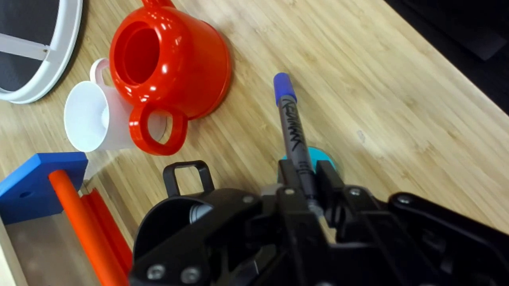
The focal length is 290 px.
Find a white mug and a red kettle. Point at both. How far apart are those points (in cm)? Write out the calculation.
White mug: pixel (98, 110), depth ≈ 32.8 cm
Red kettle: pixel (170, 66), depth ≈ 24.3 cm
Offset in the image plane ≈ 10.9 cm
Depth offset = 32.8 − 24.3 = 8.5 cm
Straight-line distance = √(offset in the image plane² + depth offset²) = √(10.9² + 8.5²) = 13.8 cm
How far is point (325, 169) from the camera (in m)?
0.15
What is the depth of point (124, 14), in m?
0.39
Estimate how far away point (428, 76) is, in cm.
23.5
